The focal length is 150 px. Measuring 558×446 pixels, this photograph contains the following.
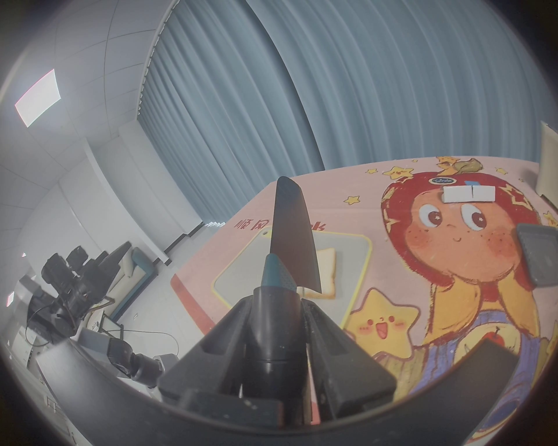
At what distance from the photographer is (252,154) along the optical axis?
132.8 cm

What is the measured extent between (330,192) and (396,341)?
351 millimetres

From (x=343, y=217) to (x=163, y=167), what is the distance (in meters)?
3.381

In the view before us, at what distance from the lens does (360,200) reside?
0.303 metres

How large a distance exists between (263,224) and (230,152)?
4.387 ft

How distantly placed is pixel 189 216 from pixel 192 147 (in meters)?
1.710

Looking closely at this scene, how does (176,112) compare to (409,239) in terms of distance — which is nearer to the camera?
(409,239)

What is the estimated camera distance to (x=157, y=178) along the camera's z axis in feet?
7.829

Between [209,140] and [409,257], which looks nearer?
[409,257]

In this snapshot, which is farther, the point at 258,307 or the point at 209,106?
the point at 209,106

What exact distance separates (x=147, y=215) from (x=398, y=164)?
3562 mm

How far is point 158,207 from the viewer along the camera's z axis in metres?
2.518

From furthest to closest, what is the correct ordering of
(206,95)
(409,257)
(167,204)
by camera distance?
1. (167,204)
2. (206,95)
3. (409,257)

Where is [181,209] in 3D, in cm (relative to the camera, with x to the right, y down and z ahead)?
(-202.9, -28.4, 280.7)

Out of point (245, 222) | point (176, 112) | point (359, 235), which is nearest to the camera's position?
point (359, 235)

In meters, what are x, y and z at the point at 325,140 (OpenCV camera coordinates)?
(0.301, -0.532, 0.875)

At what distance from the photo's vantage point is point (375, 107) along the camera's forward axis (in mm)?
618

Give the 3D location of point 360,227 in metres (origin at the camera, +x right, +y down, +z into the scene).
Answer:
(0.143, 0.008, 0.244)

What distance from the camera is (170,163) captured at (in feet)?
7.332

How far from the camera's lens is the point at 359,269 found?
0.598ft

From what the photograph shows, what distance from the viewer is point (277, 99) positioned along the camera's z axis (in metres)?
0.843

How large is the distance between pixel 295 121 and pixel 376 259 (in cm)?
100.3

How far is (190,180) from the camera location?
7.247 ft
